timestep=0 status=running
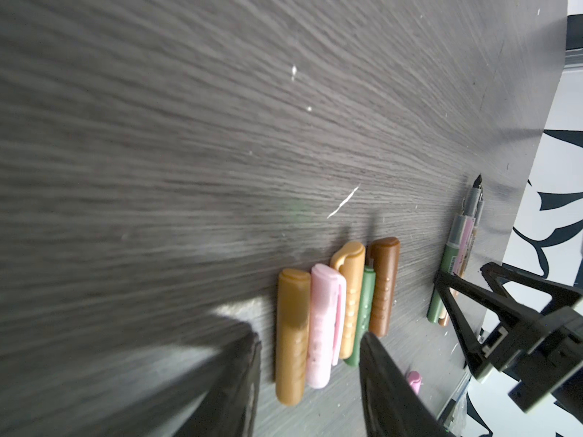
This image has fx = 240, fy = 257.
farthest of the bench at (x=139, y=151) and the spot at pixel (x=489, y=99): The spot at pixel (x=489, y=99).
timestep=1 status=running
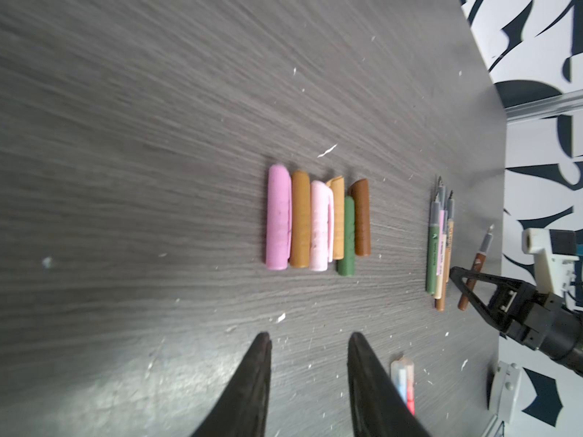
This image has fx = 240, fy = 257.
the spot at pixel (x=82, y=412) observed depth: 11 cm.
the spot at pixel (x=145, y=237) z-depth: 12 cm.
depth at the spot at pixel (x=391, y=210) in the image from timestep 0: 15 cm.
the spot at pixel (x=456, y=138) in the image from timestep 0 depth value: 18 cm.
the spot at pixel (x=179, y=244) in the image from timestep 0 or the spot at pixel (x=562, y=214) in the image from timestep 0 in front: The spot at pixel (x=179, y=244) in the image from timestep 0.
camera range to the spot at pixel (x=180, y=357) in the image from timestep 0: 8 cm.
